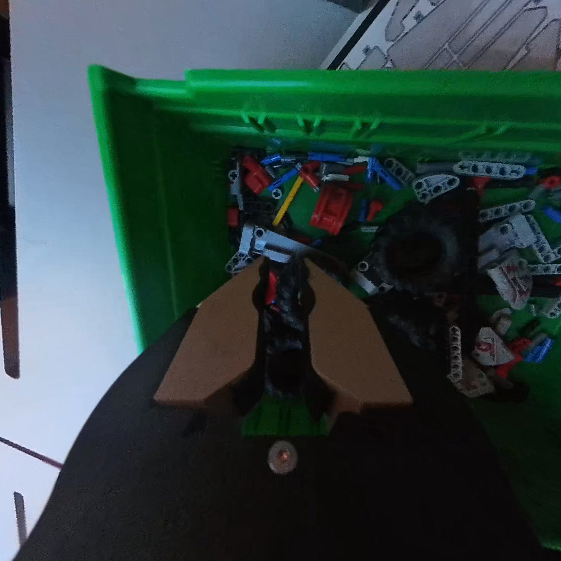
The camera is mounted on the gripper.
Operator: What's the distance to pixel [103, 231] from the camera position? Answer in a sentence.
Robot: Pixel [103, 231] sits about 225 millimetres away.
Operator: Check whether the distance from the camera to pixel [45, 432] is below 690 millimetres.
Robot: Yes
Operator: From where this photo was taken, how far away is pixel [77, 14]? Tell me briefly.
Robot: Estimated at 168 millimetres.
